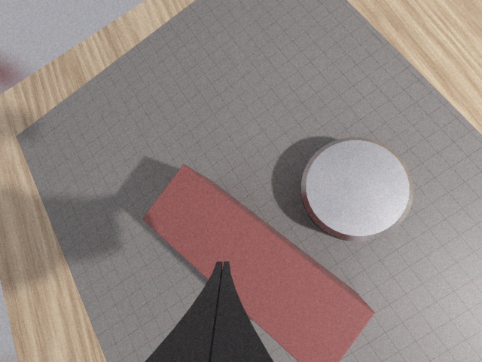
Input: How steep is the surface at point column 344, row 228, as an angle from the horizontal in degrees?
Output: 0
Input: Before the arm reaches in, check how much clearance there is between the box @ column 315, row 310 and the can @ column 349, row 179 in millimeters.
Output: 24
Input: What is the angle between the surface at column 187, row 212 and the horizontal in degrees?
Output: 0
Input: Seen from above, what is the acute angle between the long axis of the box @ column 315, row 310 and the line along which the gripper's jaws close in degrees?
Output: 38
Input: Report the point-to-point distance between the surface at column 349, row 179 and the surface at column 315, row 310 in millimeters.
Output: 104
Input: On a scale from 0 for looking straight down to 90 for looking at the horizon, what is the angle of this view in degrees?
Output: 17
